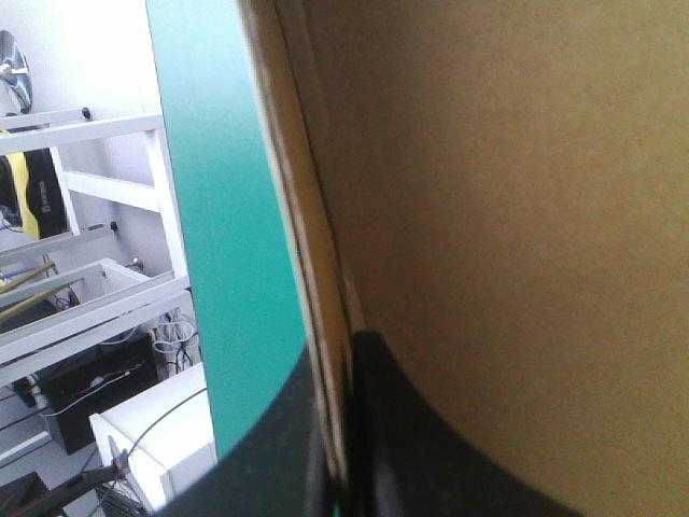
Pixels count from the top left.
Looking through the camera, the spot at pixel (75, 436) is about 2.3m away.
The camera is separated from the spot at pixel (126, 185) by 2.2m.
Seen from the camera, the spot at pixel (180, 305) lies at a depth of 2.1m.
